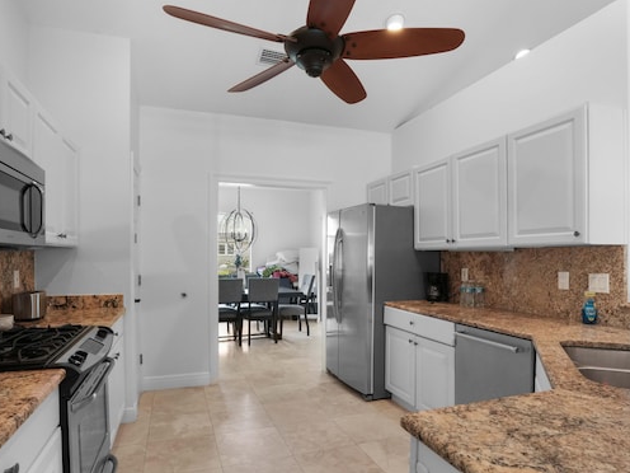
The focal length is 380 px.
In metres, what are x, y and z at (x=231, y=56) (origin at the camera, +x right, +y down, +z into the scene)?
(-0.69, -1.48, 3.21)

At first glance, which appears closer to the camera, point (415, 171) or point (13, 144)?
point (13, 144)

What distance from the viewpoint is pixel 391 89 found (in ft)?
12.6

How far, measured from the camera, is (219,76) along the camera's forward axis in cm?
342

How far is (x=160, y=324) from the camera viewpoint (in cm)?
364

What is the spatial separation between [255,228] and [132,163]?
18.8 ft

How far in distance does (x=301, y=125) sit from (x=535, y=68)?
88.1 inches

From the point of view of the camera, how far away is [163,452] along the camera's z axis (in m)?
2.48

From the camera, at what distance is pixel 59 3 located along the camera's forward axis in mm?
2609

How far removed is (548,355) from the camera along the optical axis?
162 cm

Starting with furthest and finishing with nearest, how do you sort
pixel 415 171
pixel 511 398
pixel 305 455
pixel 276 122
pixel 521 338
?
pixel 276 122 → pixel 415 171 → pixel 305 455 → pixel 521 338 → pixel 511 398

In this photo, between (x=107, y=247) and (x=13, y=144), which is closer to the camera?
(x=13, y=144)

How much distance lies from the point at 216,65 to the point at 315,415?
119 inches

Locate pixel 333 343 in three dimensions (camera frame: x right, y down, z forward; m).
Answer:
(0.19, 1.13, 3.99)

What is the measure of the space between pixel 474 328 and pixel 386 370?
1.19 meters

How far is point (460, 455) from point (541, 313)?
2.34m

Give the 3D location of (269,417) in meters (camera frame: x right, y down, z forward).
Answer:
(-0.36, 1.44, 3.01)

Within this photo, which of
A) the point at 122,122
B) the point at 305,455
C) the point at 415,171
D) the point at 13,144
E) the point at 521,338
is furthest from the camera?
the point at 415,171

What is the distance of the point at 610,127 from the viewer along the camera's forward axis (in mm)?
2218

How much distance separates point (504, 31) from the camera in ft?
9.62

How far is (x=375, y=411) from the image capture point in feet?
10.4

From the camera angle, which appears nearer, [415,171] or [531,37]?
[531,37]

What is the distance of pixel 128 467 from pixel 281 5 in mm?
3203
